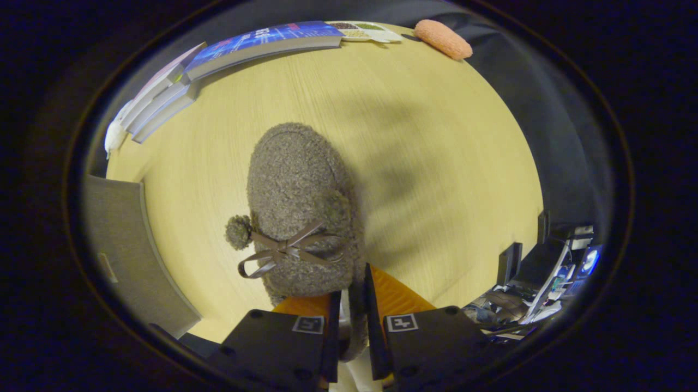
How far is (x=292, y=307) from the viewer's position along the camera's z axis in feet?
0.254

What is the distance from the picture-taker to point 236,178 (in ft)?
0.511

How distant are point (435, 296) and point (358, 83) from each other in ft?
1.077

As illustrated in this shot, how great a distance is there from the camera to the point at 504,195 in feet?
0.648

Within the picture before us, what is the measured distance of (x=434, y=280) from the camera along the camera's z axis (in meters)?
0.172

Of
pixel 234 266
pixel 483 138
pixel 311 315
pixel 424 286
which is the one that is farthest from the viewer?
pixel 483 138

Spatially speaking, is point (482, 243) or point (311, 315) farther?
point (482, 243)

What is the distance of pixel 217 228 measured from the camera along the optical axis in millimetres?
147

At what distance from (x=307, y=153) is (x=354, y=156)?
7.4 centimetres

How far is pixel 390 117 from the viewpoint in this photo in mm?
185

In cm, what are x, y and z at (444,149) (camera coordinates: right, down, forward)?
(11.2, -7.6, 19.0)

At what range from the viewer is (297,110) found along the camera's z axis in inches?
6.77

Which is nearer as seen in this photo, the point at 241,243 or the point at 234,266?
the point at 241,243

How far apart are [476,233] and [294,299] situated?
21.5 cm

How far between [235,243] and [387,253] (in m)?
0.134

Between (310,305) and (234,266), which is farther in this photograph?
(234,266)

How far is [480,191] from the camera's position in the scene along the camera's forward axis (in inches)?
7.50

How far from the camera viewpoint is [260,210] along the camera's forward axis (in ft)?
0.324

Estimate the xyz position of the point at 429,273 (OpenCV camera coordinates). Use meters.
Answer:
(0.084, 0.090, 0.171)

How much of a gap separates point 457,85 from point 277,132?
1.099 feet

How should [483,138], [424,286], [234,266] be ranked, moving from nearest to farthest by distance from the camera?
[234,266] < [424,286] < [483,138]

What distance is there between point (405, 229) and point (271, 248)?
0.129m

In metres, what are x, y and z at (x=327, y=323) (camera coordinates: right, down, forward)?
(-0.012, 0.065, 0.065)
